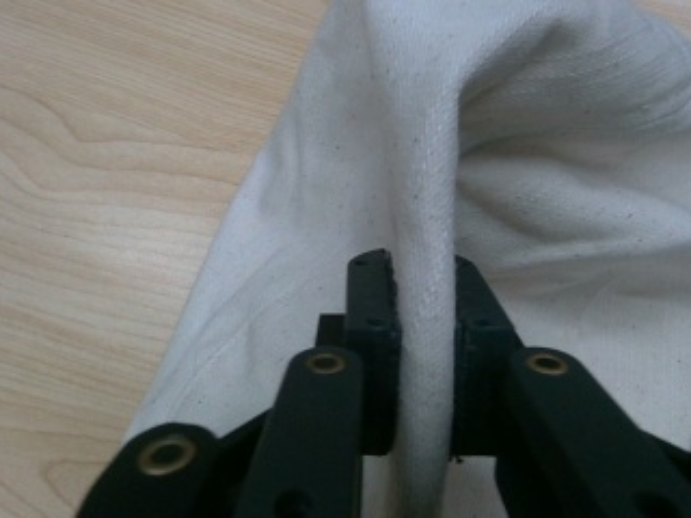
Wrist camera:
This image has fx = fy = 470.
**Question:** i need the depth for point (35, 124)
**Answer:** 0.203m

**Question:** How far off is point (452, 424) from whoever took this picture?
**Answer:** 0.080m

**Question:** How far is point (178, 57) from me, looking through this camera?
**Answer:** 0.213m

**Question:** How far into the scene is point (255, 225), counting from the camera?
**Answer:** 0.176m

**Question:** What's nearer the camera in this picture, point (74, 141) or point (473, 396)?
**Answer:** point (473, 396)

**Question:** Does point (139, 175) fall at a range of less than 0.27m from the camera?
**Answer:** yes

